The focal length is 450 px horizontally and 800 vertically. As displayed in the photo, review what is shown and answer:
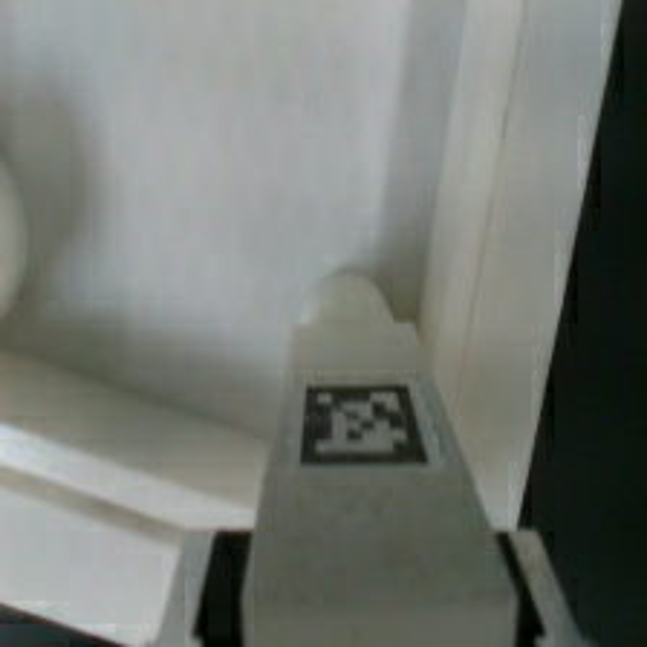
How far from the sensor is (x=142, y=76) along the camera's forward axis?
0.128 m

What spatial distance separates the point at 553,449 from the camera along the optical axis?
0.145 m

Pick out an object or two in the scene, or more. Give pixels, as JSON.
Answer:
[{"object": "leg", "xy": [362, 478]}]

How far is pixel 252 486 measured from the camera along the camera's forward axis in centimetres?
12.6

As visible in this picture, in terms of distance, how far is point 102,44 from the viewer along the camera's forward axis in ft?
0.416

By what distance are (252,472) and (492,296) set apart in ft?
0.230

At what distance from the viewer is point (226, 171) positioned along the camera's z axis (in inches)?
5.17

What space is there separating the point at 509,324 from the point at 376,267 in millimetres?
39

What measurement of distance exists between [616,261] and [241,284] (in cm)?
11.1

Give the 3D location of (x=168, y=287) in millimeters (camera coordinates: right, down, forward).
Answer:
(-48, -5, 137)

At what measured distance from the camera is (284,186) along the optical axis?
5.19 inches

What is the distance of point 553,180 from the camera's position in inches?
4.19

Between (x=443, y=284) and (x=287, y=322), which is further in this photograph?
(x=287, y=322)

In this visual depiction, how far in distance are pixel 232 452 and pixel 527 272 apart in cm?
8.4

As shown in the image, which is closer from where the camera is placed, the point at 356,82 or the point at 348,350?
the point at 348,350

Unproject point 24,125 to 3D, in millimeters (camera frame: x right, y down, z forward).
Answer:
(-87, -31, 130)

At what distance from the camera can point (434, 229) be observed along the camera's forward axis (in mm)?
129

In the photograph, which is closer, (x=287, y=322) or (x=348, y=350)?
(x=348, y=350)
